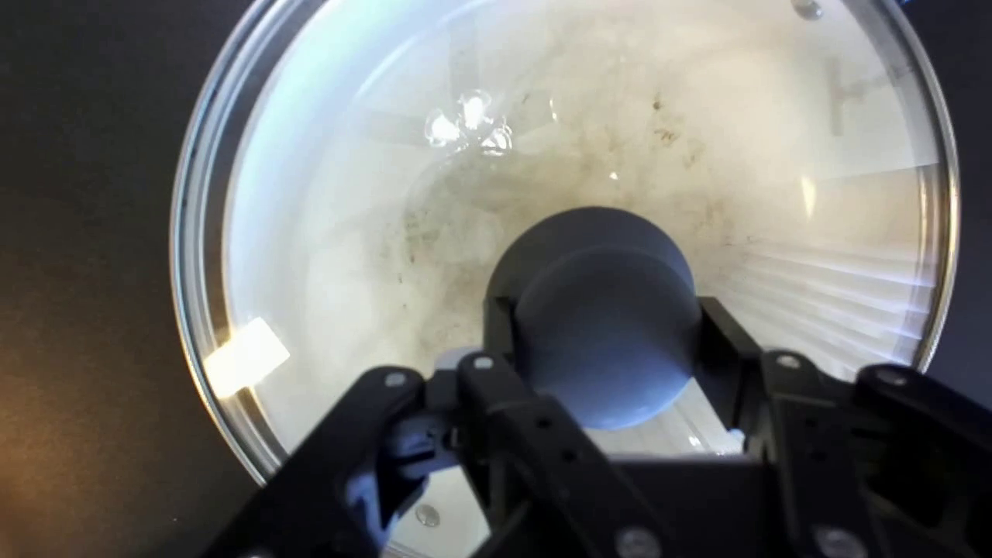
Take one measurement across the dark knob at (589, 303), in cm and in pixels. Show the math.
True size: about 6.4 cm
Endpoints: (513, 243), (688, 381)
Apparent size = sqrt((688 - 513)^2 + (381 - 243)^2) = 223 px
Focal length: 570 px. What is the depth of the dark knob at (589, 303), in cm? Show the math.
Depth = focal length * true size / apparent size = 570 * 6.4 / 223 = 16.4 cm
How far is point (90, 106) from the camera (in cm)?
25.3
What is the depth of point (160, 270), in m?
0.270
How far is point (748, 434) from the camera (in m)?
0.132
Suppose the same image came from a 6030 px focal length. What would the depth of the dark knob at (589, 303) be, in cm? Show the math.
Depth = focal length * true size / apparent size = 6030 * 6.4 / 223 = 173.1 cm
